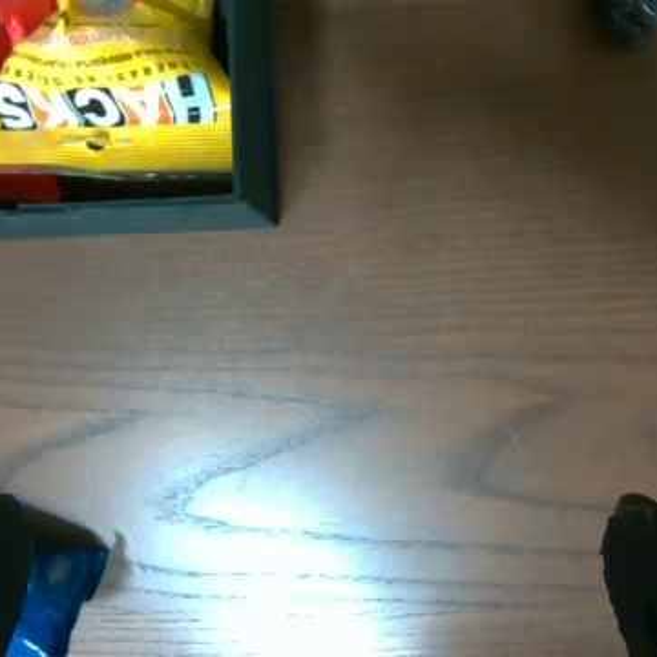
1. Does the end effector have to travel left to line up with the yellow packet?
Yes.
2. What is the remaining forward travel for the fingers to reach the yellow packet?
164 mm.
